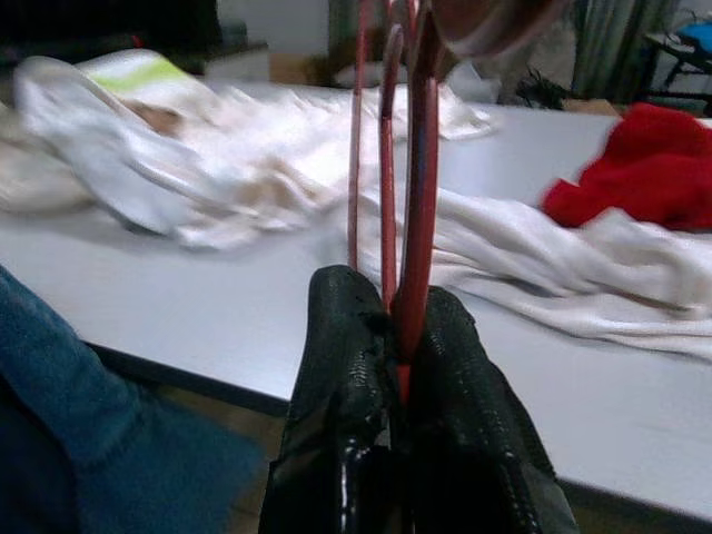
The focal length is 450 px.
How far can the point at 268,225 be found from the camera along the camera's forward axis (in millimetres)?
353

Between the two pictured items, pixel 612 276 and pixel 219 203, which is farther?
pixel 219 203

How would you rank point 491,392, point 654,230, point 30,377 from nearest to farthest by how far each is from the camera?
point 491,392 < point 30,377 < point 654,230

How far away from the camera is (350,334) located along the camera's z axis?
0.219 ft

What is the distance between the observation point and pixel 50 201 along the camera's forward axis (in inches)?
14.62

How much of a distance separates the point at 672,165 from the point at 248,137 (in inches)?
14.51

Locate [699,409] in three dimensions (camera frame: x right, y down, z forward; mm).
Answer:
(165, 69, 212)

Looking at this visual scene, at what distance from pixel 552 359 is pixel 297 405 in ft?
0.689

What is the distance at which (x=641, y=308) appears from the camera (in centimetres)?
26.0

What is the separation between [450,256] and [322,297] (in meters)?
0.222

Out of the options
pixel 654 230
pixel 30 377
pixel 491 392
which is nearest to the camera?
pixel 491 392

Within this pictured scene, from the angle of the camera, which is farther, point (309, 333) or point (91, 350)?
point (91, 350)

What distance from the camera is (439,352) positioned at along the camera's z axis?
0.218ft

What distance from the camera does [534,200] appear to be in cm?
41.1

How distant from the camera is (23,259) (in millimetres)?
313

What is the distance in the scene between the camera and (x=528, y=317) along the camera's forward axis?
26.2 cm

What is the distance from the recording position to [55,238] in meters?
0.337

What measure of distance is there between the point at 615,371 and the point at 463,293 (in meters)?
0.091

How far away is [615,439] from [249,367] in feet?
0.572

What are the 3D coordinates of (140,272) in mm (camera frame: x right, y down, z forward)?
(-141, 6, 303)

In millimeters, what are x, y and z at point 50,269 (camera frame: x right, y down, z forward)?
(-201, 4, 304)

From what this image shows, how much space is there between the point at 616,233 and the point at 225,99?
49.0 cm
